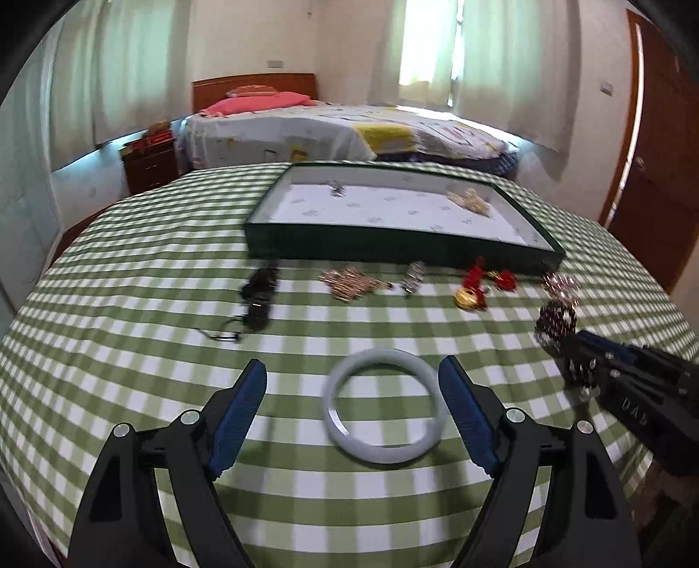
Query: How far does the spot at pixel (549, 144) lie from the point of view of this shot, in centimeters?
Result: 113.6 cm
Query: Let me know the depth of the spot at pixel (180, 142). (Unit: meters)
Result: 1.638 m
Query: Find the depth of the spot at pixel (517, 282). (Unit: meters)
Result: 0.235 m
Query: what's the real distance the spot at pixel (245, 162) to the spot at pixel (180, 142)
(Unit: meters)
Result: 1.370 m
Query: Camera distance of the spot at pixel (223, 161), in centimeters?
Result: 117.2 cm
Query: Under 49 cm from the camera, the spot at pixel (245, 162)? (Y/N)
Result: N
